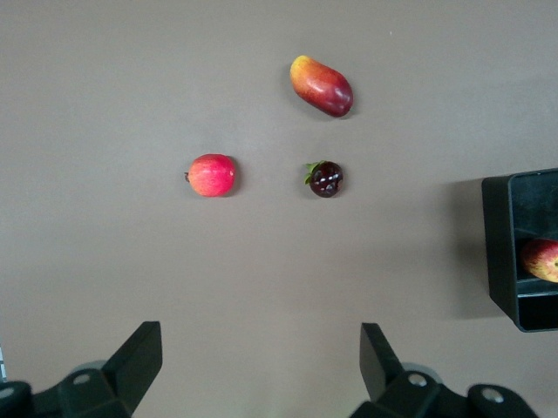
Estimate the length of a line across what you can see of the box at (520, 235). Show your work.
Actual size ≈ 25.6 cm
Edges: (520, 173), (520, 328)
Size in the image = 328 - 173 = 155 px
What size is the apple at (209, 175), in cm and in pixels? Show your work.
Actual size ≈ 8.4 cm
Edges: (185, 175), (234, 175)
Size in the image = 234 - 185 = 49 px
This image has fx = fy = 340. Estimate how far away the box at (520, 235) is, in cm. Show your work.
Distance = focal length × actual size / size in the image = 340 × 25.6 / 155 = 56.2 cm
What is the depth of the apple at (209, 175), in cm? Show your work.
Distance = focal length × actual size / size in the image = 340 × 8.4 / 49 = 58.3 cm
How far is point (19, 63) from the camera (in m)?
0.643
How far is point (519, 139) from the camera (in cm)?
56.8
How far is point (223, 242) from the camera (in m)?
0.646
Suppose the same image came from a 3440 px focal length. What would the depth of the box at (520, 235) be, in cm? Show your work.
Distance = focal length × actual size / size in the image = 3440 × 25.6 / 155 = 568.2 cm
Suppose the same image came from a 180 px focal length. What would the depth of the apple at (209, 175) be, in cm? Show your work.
Distance = focal length × actual size / size in the image = 180 × 8.4 / 49 = 30.9 cm
